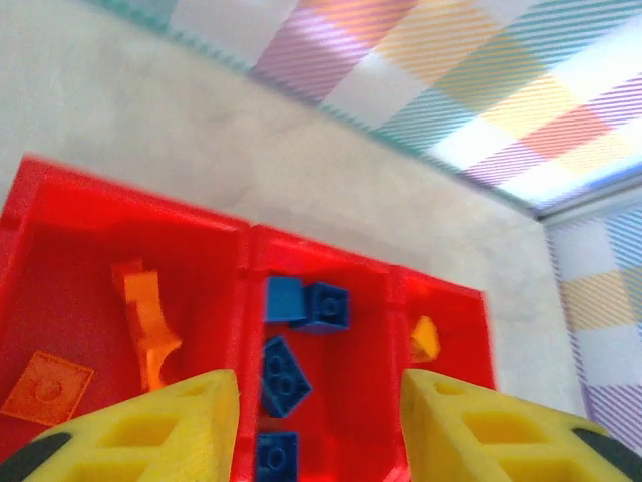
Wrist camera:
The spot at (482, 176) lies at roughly 61 centimetres from the camera.
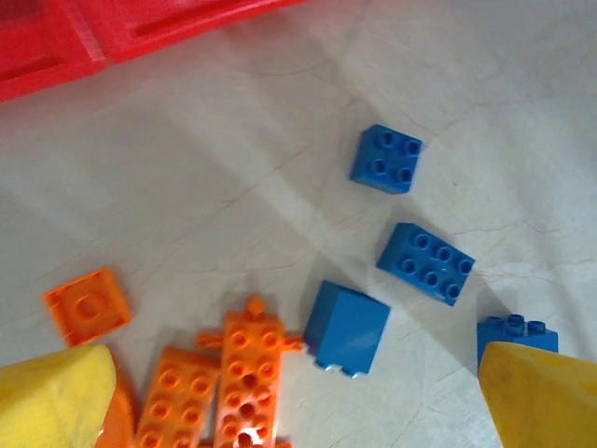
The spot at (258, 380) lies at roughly 19 centimetres from the camera.
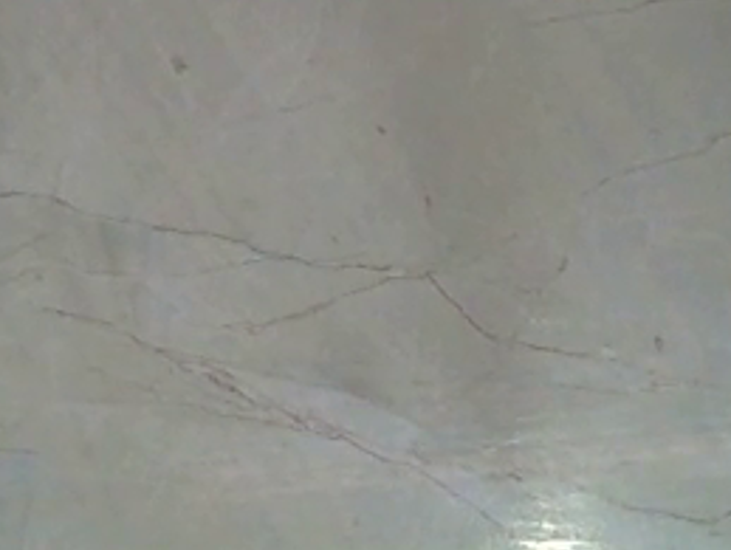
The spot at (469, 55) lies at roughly 18 centimetres from the camera.
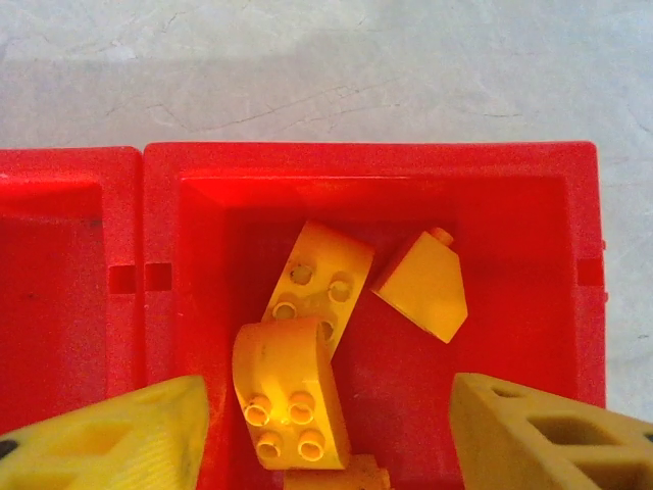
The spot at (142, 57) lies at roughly 18 centimetres from the camera.
